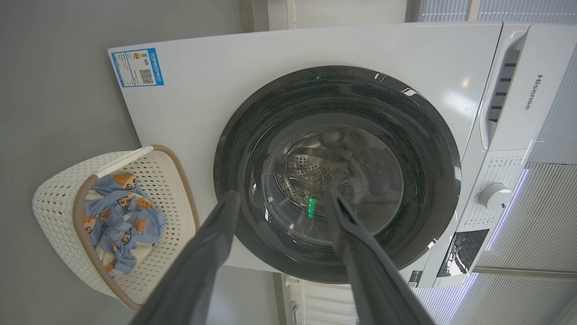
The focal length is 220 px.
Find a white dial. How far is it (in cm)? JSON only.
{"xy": [494, 196], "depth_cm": 38.0}
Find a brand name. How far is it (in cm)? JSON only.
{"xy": [533, 92], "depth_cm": 28.2}
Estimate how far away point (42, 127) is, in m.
0.311
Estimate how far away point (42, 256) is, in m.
0.309
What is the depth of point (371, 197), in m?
0.451
